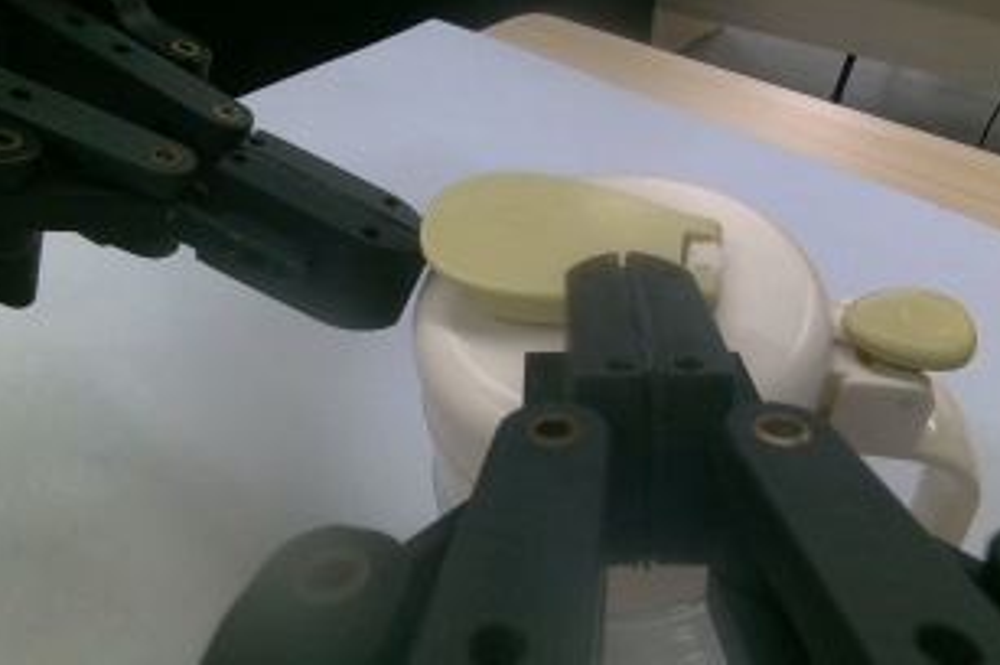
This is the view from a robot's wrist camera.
Is the small button at (910, 327) more than 0.01 m in width? Reply YES or NO.
Answer: YES.
Checking: how far is the small button at (910, 327) from my camera right now?
Answer: 0.121 m.
